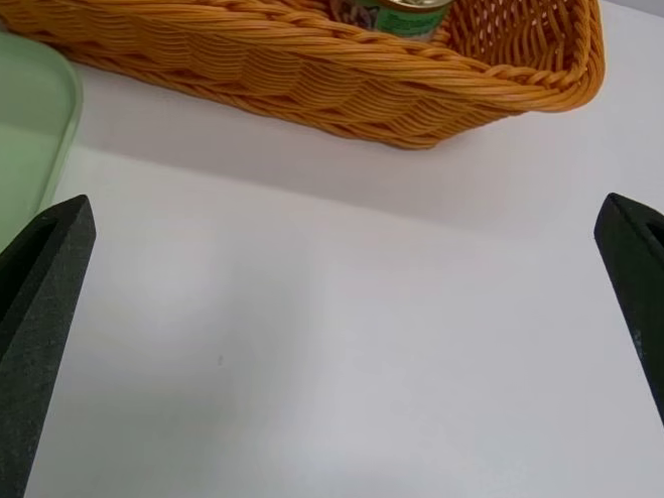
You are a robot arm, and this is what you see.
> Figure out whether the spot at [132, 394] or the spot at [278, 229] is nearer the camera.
the spot at [132, 394]
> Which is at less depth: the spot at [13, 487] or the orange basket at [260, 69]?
the spot at [13, 487]
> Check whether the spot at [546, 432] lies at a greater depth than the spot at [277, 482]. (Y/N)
Y
